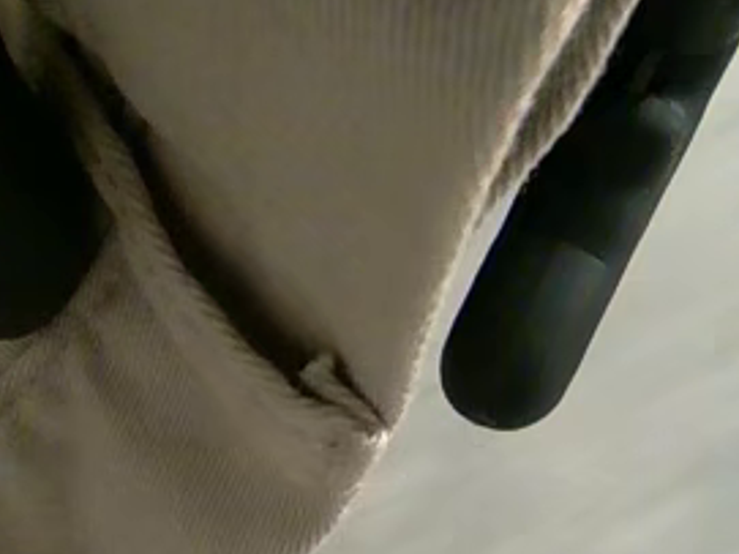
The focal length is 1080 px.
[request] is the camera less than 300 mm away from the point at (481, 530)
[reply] No.
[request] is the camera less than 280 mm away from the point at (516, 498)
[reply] No.
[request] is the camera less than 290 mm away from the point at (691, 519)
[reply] No.
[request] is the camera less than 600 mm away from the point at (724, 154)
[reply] No.
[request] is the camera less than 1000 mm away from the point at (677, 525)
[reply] Yes.
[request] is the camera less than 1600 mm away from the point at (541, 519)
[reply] Yes.
